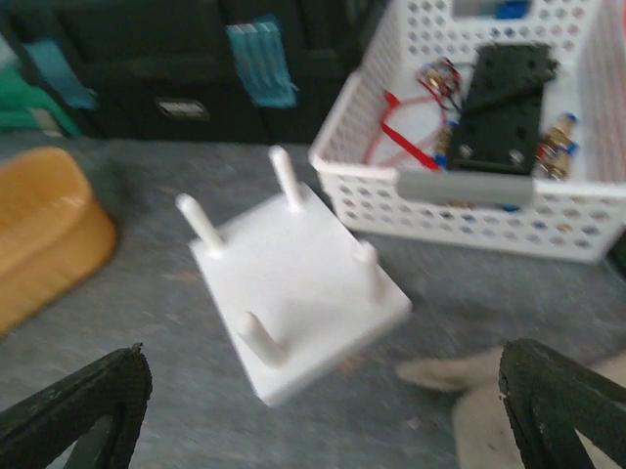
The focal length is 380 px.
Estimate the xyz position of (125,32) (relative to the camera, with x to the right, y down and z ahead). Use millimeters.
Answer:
(-167, -180, 339)

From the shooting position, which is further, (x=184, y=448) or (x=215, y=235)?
(x=215, y=235)

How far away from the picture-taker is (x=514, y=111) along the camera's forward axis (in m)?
0.338

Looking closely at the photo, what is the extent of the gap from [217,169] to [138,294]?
0.525ft

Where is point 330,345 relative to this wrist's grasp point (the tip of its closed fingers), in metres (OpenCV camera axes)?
(0.012, 0.042, 0.157)

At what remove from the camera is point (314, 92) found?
342mm

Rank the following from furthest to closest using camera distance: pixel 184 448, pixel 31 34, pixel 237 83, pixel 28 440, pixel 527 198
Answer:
pixel 31 34 > pixel 237 83 > pixel 184 448 > pixel 527 198 > pixel 28 440

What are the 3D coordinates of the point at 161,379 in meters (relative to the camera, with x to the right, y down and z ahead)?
(-0.109, 0.108, 0.277)

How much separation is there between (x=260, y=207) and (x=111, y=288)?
0.154 metres

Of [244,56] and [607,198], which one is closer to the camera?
[607,198]

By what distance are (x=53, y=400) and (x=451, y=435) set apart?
0.713 ft

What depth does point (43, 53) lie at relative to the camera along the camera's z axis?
15.41 inches

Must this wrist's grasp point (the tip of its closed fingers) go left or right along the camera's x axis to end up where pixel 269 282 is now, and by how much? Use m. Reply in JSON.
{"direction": "left", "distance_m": 0.032}

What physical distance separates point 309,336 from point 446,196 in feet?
0.420

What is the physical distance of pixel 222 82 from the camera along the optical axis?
0.359 metres

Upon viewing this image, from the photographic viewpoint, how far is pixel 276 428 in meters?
0.240

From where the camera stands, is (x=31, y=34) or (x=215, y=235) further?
(x=31, y=34)

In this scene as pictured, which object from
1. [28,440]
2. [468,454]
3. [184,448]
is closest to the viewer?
[28,440]

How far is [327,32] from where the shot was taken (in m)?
0.299

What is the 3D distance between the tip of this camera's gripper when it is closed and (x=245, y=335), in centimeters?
12.4

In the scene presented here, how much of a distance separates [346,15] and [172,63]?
0.165 m

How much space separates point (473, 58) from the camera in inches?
17.12

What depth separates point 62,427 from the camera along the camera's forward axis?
0.216 feet

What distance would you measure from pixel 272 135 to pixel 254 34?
0.388 feet

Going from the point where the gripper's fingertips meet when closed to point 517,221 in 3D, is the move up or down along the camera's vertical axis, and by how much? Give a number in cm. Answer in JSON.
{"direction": "up", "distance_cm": 4.1}

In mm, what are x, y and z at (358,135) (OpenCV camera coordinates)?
(44, -89, 347)

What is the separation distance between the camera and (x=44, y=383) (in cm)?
29.4
